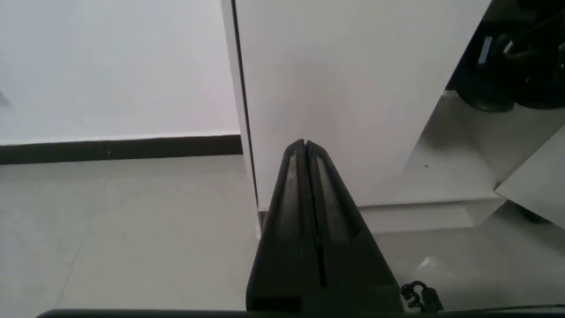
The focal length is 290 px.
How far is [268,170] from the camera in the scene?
368 millimetres

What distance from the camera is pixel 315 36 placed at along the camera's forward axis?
0.241 metres

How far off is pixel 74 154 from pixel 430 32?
709 mm

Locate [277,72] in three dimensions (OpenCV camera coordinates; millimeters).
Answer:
(-2, -82, 263)

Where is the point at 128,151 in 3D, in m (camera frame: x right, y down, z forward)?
(-0.337, -0.024, 0.635)

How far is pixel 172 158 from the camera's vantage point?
656 millimetres

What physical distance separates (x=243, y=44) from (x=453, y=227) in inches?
21.89

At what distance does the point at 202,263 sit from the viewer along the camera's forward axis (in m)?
0.522

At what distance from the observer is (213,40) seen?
474 millimetres

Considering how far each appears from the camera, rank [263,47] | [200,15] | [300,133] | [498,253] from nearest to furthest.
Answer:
[263,47], [300,133], [200,15], [498,253]

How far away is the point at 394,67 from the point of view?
268 millimetres

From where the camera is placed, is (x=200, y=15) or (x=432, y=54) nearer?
(x=432, y=54)

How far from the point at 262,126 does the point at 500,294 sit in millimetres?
534

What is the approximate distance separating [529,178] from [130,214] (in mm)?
697

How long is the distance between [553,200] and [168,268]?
0.622m

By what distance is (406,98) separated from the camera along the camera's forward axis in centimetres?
29.6

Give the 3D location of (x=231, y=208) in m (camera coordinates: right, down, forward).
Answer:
(-0.098, 0.095, 0.585)

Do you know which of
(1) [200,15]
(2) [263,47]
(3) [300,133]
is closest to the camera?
(2) [263,47]

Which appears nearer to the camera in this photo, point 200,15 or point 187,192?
point 200,15

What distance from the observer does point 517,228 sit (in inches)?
22.67

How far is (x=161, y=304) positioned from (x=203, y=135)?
33.3 cm

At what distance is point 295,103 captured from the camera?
0.957ft

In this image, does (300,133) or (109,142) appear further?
(109,142)
